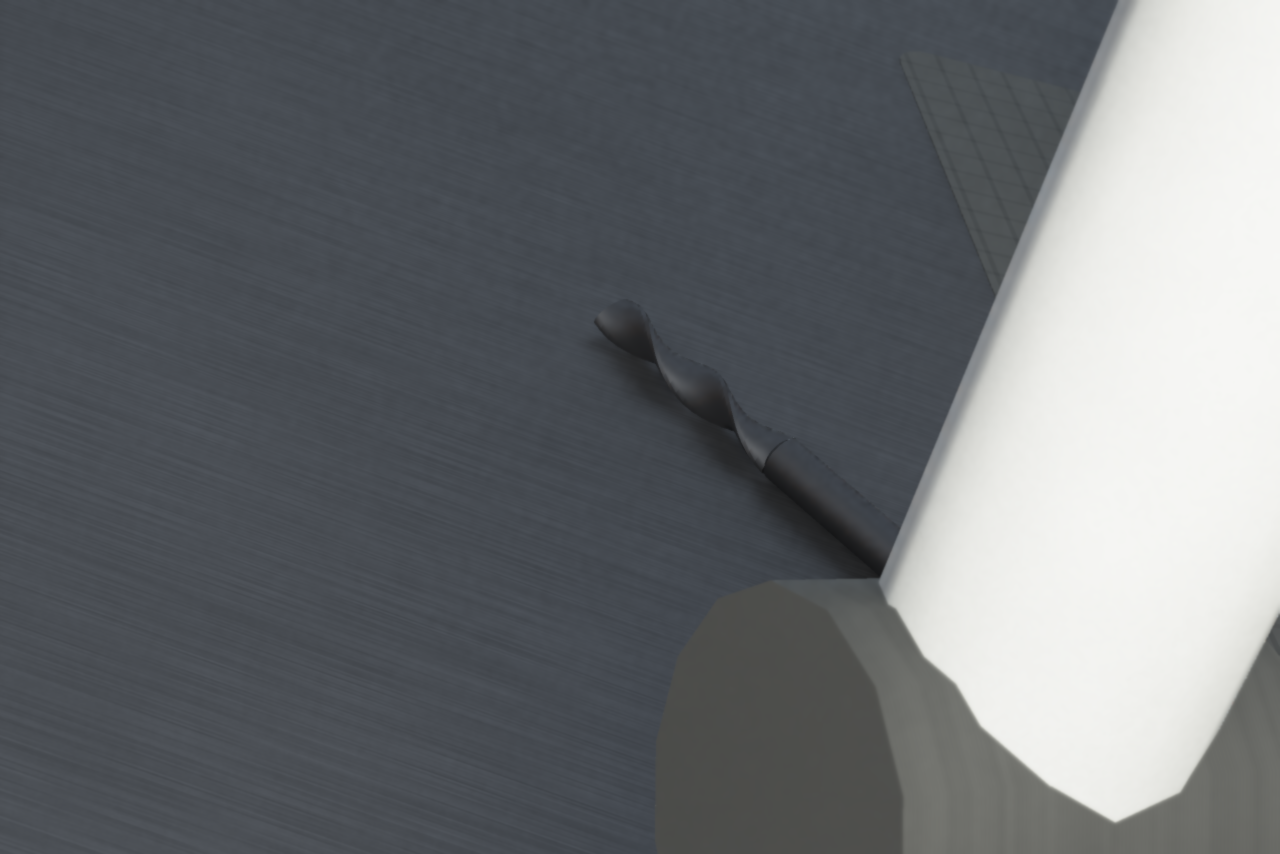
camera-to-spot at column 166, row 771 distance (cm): 41.5
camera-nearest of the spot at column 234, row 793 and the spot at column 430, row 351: spot at column 234, row 793
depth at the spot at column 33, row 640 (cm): 43.1
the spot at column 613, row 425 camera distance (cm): 54.8
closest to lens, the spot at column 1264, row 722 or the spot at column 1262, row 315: spot at column 1262, row 315
